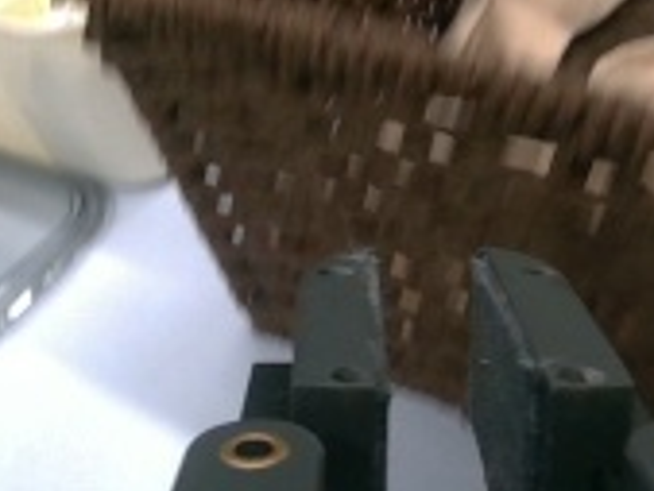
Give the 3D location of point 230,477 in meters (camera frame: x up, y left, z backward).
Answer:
(-0.019, 0.008, -0.068)

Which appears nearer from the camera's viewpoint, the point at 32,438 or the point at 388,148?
the point at 388,148

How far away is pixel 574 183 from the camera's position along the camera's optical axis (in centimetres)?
13.5

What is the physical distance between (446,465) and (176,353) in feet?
0.317

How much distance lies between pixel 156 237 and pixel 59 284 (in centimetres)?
3.8

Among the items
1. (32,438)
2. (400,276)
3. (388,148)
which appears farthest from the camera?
(32,438)

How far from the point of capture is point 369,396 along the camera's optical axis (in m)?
0.076

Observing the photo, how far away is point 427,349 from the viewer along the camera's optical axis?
0.693 ft

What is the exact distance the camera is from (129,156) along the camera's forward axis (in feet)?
1.053

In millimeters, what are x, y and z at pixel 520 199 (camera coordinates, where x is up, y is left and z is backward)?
(8, -34, -147)

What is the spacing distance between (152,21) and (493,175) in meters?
0.078

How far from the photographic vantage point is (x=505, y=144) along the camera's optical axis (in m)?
0.138

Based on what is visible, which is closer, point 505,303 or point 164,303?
point 505,303

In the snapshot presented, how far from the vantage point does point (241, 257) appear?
23.9 centimetres

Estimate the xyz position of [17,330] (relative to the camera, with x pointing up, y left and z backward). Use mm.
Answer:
(-29, 106, -291)

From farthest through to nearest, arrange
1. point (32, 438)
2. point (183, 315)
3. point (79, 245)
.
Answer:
point (79, 245), point (183, 315), point (32, 438)

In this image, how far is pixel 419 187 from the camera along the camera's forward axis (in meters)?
0.164

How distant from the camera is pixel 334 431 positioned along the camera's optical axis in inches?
3.01

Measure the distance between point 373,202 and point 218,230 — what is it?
6.8 centimetres

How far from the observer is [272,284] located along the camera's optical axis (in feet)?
0.780

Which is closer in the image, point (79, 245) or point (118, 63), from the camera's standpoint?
point (118, 63)

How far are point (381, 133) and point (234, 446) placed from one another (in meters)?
0.096

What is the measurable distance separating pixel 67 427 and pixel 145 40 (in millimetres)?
128
